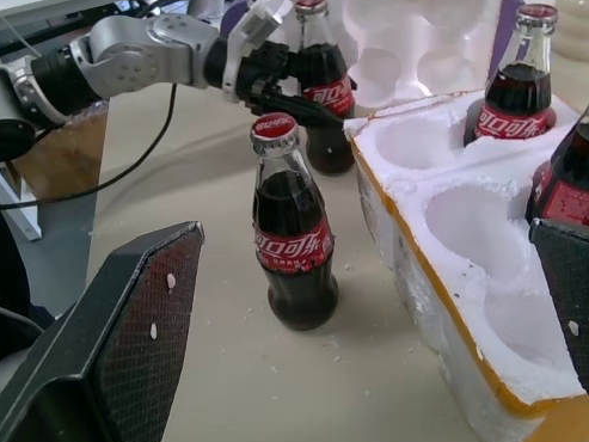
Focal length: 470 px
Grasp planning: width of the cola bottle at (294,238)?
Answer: It measures about 5 cm.
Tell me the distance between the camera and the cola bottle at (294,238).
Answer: About 30 cm.
